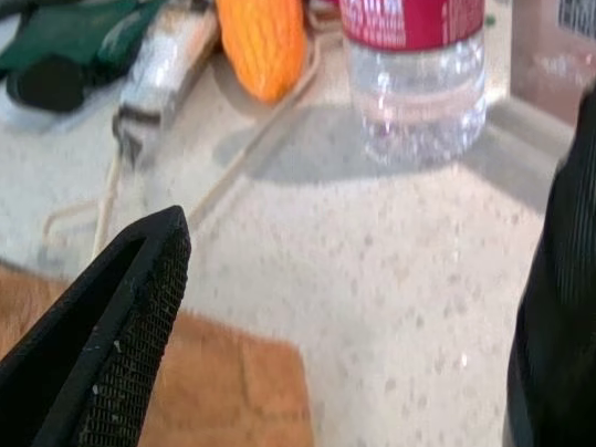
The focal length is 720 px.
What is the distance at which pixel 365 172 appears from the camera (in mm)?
339

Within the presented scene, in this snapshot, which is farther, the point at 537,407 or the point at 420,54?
the point at 420,54

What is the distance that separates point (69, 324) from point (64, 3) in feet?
1.613

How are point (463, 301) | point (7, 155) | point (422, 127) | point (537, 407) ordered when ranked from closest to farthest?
1. point (537, 407)
2. point (463, 301)
3. point (422, 127)
4. point (7, 155)

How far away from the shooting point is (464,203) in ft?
1.018

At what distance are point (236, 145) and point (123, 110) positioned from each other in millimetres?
55

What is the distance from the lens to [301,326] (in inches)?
10.82

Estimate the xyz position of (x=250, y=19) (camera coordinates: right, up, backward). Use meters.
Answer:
(-0.024, 0.109, -0.400)

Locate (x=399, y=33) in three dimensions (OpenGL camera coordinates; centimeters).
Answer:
(4.1, 7.6, -29.0)

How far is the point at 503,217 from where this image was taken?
0.300m

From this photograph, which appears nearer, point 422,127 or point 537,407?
point 537,407

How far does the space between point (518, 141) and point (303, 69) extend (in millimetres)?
137

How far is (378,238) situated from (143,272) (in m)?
0.204

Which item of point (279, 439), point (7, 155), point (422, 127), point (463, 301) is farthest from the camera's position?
point (7, 155)

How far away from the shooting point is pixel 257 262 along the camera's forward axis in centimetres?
30.6

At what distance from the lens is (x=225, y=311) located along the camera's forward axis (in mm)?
288

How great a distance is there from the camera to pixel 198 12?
0.435 m

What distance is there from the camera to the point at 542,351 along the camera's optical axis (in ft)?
0.331

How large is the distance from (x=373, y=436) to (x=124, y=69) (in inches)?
11.29

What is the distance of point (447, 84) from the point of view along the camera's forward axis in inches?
12.11

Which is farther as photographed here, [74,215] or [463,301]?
[74,215]

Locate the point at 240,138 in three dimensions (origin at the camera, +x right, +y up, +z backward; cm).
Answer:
(-2.8, 4.3, -37.8)

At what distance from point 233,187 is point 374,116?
74 mm
